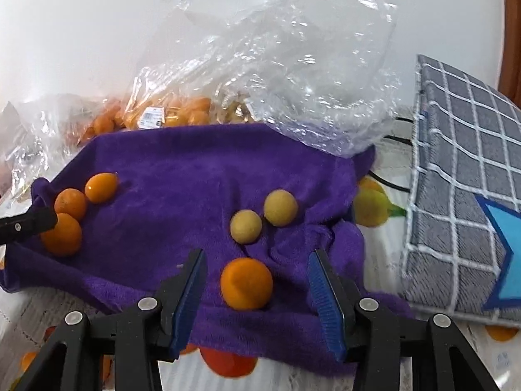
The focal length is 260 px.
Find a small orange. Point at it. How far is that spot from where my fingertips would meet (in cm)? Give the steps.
Where the fingertips would meet: at (260, 260), depth ≈ 12.9 cm
Small orange: at (247, 283), depth ≈ 14.3 cm
Forward = object depth - fingertip depth = 14.3 - 12.9 = 1.4 cm
Right of the fingertips ≈ -0.8 cm
Down from the fingertips ≈ 1.8 cm
Distance = sqrt(forward^2 + right^2 + down^2) = sqrt(1.4^2 + (-0.8)^2 + 1.8^2) = 2.4 cm
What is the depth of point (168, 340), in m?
0.063
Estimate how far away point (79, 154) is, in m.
0.288
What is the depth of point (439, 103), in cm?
22.0
